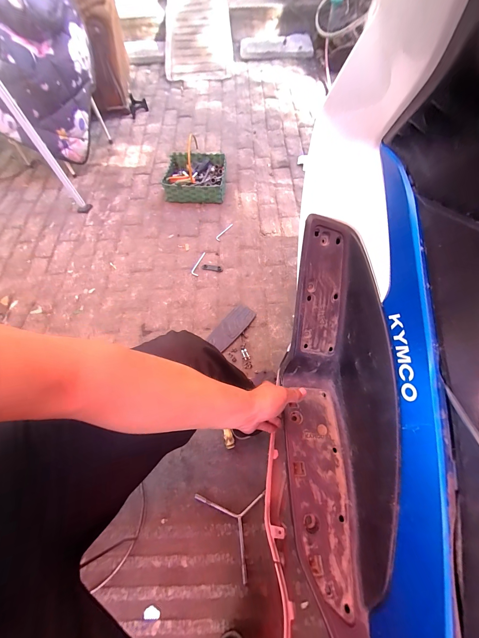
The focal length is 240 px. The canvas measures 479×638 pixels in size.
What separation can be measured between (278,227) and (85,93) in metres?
1.204

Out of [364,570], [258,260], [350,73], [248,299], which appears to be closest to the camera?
[350,73]

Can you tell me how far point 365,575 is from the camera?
355mm

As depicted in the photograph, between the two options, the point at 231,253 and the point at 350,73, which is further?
the point at 231,253

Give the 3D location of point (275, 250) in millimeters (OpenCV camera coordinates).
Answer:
(177, -336, 1154)

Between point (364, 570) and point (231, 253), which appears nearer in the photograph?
point (364, 570)

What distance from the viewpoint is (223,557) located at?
651 mm

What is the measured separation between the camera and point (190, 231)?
1216 millimetres

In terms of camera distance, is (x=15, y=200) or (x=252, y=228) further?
(x=15, y=200)

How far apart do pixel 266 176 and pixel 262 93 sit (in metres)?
1.020

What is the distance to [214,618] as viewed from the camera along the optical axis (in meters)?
0.601

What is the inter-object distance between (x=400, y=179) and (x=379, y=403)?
331 millimetres

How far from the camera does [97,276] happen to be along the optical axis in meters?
1.118

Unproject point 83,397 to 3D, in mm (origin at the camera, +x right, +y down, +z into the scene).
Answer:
(-169, 85, 258)

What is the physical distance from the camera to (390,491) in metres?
0.344

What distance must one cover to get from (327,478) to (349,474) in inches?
1.63

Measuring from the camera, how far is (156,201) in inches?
53.13

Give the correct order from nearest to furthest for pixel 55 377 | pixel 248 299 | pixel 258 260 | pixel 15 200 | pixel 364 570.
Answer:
pixel 55 377, pixel 364 570, pixel 248 299, pixel 258 260, pixel 15 200

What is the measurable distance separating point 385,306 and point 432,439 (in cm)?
19.2

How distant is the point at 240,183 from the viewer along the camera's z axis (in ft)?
4.527

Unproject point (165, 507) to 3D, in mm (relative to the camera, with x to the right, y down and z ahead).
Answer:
(-222, 566, 710)

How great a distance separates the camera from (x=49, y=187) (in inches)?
56.33

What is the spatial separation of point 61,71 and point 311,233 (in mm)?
1577
